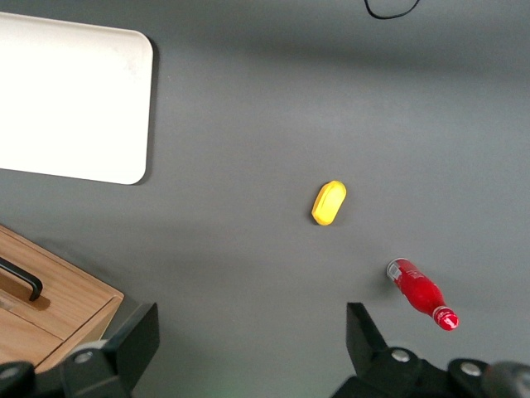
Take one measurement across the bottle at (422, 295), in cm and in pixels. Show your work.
Real size ≈ 4.9 cm
Opposite edges: (412, 306), (434, 284)
Size in pixels = sqrt((434 - 412)^2 + (306 - 284)^2) = 31 px
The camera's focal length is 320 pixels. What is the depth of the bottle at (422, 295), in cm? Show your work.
Distance from the camera = focal length * real size / size in pixels = 320 * 4.9 / 31 = 50.6 cm
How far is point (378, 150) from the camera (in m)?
0.589
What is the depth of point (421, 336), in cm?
65.6
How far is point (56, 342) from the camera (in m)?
0.467
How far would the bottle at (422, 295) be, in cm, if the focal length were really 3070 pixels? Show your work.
Distance from the camera = focal length * real size / size in pixels = 3070 * 4.9 / 31 = 485.3 cm
